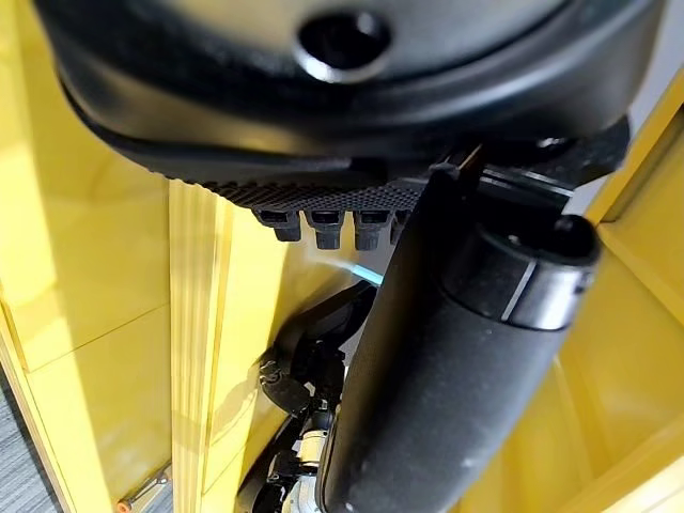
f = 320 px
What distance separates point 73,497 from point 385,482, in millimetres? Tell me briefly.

Roughly 1052mm in a straight line.

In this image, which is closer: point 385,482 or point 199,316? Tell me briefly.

Point 385,482.

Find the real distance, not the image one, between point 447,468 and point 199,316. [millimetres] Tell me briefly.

Best guess: 298mm.

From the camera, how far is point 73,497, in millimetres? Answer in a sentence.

The depth is 743mm.

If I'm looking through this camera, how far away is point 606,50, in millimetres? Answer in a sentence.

Its depth is about 38mm.

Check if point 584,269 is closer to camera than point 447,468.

yes

